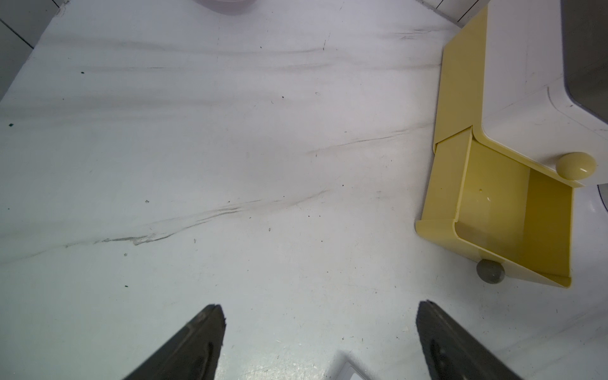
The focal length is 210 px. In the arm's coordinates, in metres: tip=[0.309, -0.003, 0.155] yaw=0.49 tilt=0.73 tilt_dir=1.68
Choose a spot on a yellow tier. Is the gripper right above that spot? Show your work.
Yellow tier: pixel (513, 210)
Spot straight below the gripper: (272, 268)
Error right in the image ≈ 0.383 m
Error up in the image ≈ 0.069 m
Image right, in the arm's axes = (cos(yaw), sin(yaw)) = (cos(0.49), sin(0.49)) = (0.882, 0.471)
Image up, in the arm's axes = (-sin(yaw), cos(yaw)) = (-0.471, 0.882)
Move = error right * image right + error up * image up = 0.383 * (0.882, 0.471) + 0.069 * (-0.471, 0.882) = (0.305, 0.241) m
New position = tip + move = (0.309, -0.003) + (0.305, 0.241) = (0.614, 0.238) m
Distance to move = sqrt(0.305^2 + 0.241^2) = 0.389 m
Lined up (within 0.02 m)? 0.389 >= 0.02, so no
